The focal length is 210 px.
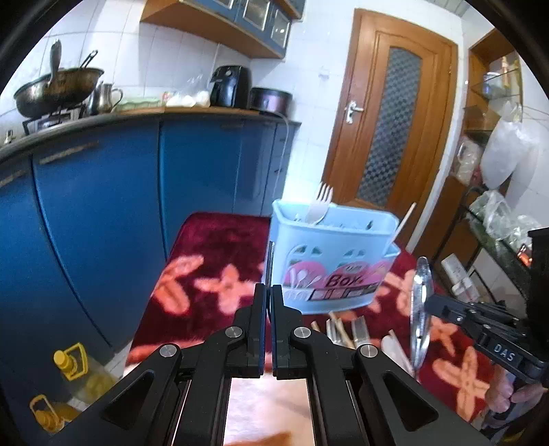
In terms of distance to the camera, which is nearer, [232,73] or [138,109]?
[138,109]

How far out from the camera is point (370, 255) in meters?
0.25

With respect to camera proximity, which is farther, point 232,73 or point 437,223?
point 437,223

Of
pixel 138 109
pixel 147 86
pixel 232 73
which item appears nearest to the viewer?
pixel 138 109

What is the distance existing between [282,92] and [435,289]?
140.7 cm

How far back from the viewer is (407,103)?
3.474ft

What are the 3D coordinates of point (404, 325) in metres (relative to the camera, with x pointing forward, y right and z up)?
(0.271, 0.218, -0.147)

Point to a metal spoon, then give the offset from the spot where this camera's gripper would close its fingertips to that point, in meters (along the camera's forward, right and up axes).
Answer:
[420, 309], offset (0.024, 0.142, -0.035)

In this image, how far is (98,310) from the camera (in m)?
0.47

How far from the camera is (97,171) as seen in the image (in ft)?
1.21

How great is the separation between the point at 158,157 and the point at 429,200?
1722 mm

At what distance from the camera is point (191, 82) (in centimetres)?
79.2

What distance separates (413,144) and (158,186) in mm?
1595

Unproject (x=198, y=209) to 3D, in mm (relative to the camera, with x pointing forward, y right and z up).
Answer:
(835, -294, 106)

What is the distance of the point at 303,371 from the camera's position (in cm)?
6.6

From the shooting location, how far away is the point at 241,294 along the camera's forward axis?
0.30m

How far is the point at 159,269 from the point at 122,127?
1.733 ft

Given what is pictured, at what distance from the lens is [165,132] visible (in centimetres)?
52.2
